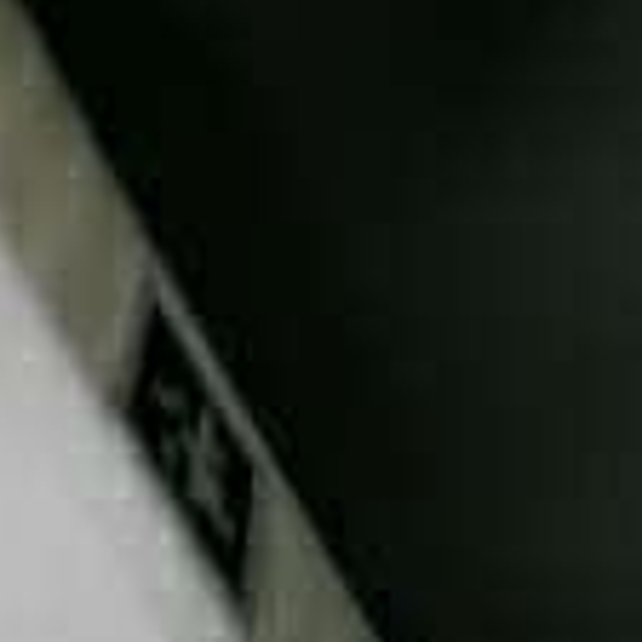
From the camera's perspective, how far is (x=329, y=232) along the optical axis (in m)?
0.13

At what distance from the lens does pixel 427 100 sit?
124 mm

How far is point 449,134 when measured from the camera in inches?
4.93

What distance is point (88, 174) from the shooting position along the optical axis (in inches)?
4.63

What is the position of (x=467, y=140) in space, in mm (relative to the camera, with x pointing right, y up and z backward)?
(20, 14, -125)

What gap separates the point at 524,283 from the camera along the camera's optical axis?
130mm

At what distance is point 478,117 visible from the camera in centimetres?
12.5

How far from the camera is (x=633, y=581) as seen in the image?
14.1 cm

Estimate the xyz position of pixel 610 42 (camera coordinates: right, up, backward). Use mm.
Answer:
(40, 21, -123)

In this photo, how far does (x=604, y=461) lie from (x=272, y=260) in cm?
5.3

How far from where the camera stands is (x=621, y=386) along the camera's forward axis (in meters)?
0.13

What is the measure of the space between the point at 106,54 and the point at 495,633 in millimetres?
77

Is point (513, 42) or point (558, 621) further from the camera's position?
point (558, 621)

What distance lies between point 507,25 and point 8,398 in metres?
0.08

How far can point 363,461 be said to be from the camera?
0.14 m

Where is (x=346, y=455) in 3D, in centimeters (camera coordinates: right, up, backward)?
(0.4, -1.1, -13.6)

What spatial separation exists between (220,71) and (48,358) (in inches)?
1.43

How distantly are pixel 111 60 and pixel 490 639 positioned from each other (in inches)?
2.99
